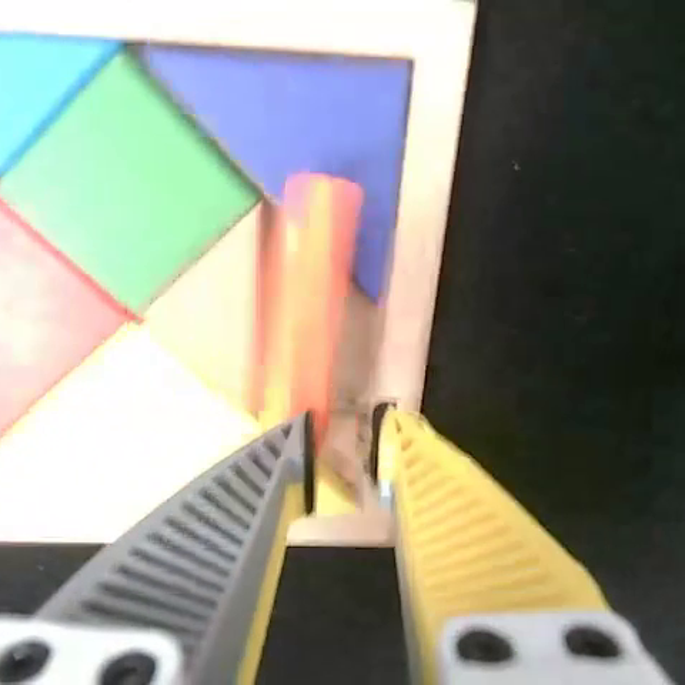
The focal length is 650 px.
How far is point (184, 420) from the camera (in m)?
0.144
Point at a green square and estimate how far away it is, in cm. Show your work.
Pixel: (122, 184)
Endpoints: (60, 250), (192, 123)
Size in pixels = √((192 − 60)² + (250 − 123)²) = 183 px
Real size ≈ 3.6 cm
Depth = focal length × real size / size in pixels = 650 × 3.6 / 183 = 12.8 cm
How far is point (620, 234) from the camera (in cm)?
12.9
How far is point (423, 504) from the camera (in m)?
0.100
